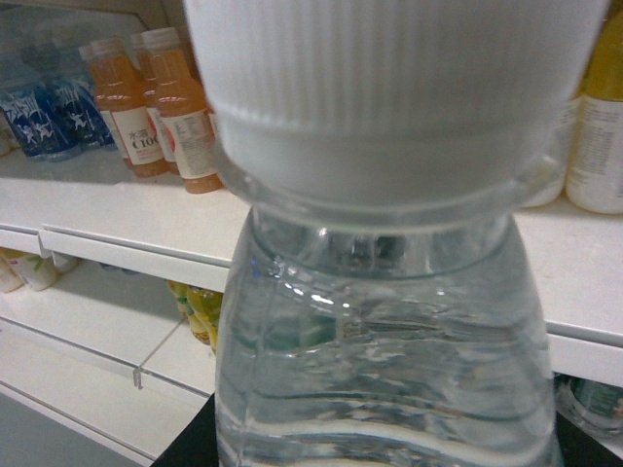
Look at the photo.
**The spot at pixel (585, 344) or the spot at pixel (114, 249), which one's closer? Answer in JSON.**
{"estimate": "spot at pixel (585, 344)"}

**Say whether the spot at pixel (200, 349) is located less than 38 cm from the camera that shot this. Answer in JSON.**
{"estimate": false}

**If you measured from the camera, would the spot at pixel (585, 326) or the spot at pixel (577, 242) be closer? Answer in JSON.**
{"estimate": "spot at pixel (585, 326)"}

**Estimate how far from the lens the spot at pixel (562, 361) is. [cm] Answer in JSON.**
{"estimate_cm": 26.2}

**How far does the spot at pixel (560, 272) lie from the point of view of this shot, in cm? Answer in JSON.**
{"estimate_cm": 30.9}

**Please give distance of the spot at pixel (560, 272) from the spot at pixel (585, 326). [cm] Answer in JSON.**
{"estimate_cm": 5.7}

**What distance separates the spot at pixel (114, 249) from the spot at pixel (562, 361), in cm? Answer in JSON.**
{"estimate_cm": 46.4}

